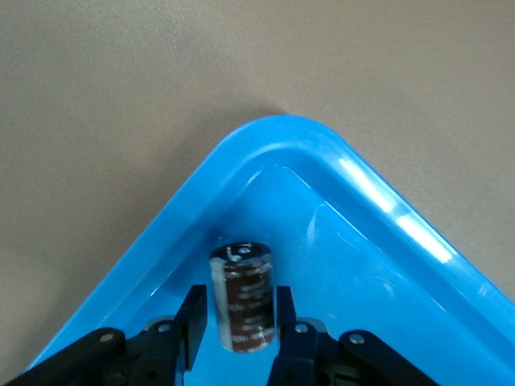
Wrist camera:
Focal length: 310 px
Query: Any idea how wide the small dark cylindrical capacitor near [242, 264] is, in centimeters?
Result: Approximately 2.7 cm.
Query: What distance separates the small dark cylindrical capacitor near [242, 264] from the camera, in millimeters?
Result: I'd say 139 mm.
